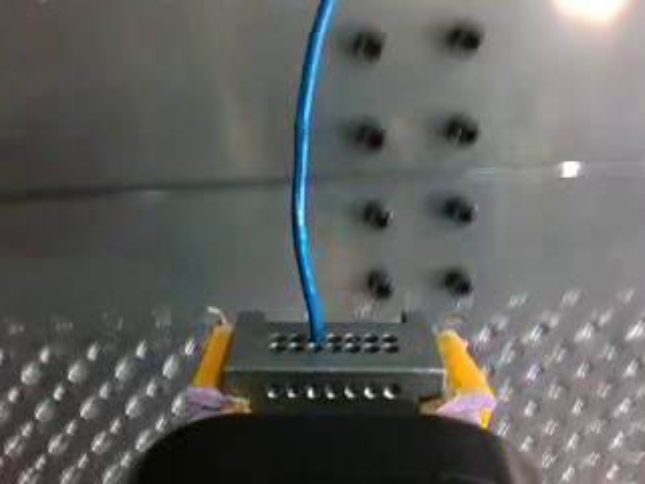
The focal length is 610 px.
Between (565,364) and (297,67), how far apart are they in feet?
0.522

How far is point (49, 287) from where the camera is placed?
0.236m

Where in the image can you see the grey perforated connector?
(331, 370)

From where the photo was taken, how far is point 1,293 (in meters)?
0.238

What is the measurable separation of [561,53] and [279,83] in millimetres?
91

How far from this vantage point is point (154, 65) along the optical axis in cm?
19.9

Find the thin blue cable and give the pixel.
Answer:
(303, 202)

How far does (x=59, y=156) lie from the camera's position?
0.213 metres

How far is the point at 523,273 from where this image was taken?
22.9 cm

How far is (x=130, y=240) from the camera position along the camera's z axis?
0.744ft

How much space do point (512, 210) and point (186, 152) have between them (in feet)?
0.386

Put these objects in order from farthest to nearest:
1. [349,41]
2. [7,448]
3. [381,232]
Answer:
[7,448]
[381,232]
[349,41]

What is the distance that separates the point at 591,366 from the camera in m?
0.248

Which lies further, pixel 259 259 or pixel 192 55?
pixel 259 259

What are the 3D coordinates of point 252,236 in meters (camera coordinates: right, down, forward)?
(-0.026, -0.002, 0.225)

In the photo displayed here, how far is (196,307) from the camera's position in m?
0.239

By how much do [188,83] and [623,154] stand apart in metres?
0.149

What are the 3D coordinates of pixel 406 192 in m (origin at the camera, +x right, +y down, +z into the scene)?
(0.030, -0.018, 0.216)

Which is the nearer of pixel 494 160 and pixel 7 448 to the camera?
pixel 494 160
